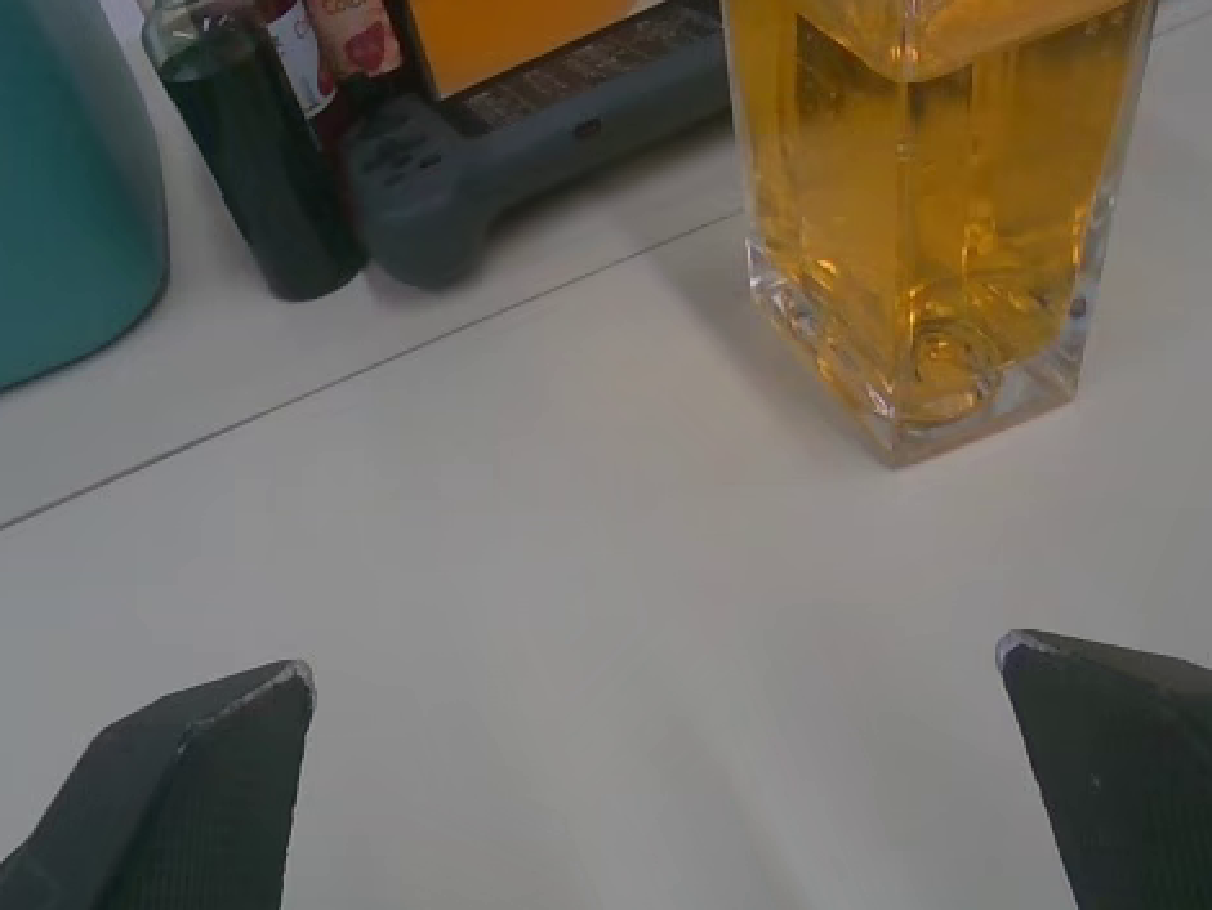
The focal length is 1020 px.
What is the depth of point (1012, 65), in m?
0.184
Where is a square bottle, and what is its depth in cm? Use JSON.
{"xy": [939, 202], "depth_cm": 20.2}
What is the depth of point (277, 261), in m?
0.349
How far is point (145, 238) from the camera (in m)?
0.357
